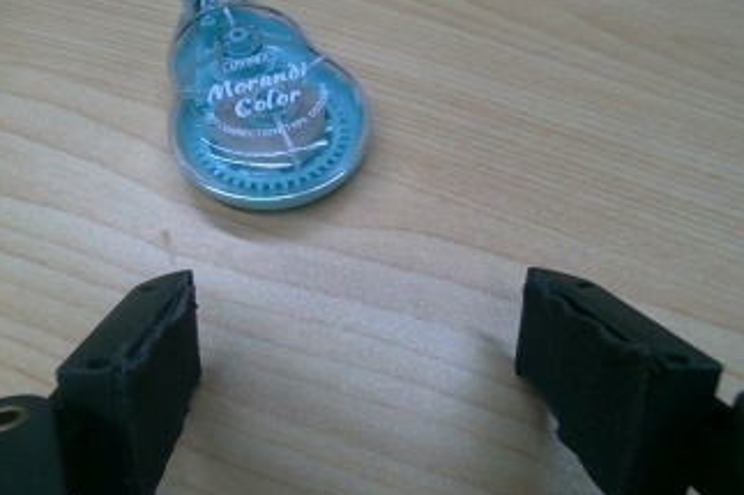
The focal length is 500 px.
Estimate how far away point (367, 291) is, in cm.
11.6
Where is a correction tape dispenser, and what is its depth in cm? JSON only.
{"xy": [270, 116], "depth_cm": 12.3}
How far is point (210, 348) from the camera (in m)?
0.109
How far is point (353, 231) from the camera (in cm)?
12.4
